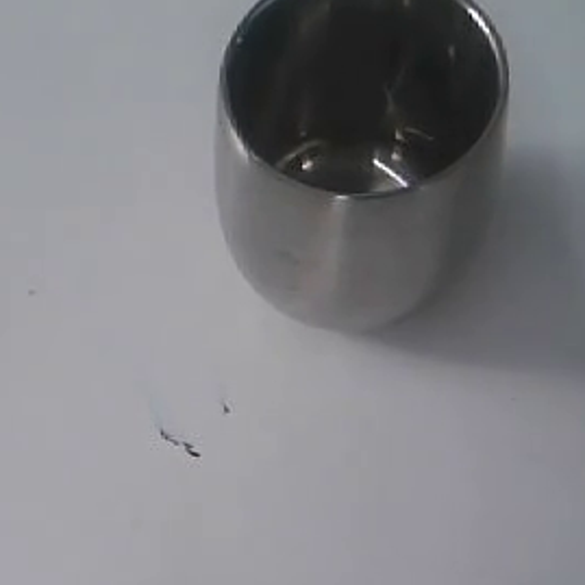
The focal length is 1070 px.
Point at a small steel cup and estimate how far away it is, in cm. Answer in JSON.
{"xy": [364, 88], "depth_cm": 29.8}
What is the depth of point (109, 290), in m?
0.332
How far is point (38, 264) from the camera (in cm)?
33.8
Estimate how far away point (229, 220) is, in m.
0.283
